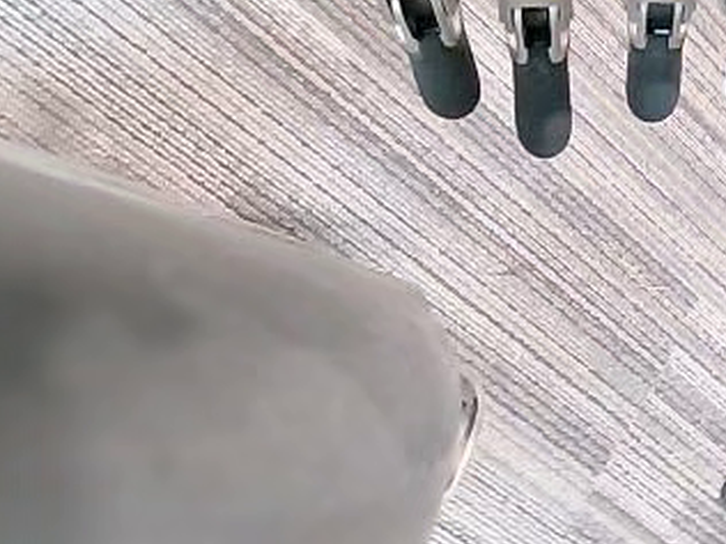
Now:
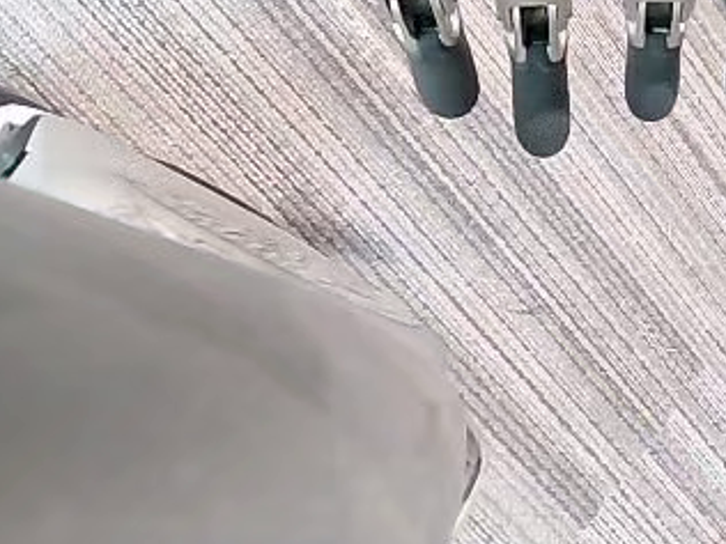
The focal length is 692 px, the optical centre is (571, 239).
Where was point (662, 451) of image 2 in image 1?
[667, 388]
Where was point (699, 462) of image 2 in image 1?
[706, 394]
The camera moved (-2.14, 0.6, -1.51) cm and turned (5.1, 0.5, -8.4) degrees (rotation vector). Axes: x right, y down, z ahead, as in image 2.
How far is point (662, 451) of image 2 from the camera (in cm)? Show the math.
In image 1: (667, 388)
Lens distortion: small
Corrected for the turn = (667, 388) rotated by (-5.1, -0.5, 8.4) degrees = (635, 466)
Shift in x = 635 - 662 = -27 px
Pixels from centre = 635 - 571 = 64 px
Depth = (focal length * move right - pixels from centre * move ahead) / shift = (692 * (-2.14) - 64 * (-1.51)) / (-27) = (-1480.88 - (-96.64)) / (-27) = -1384.24 / (-27) = 51.3 cm
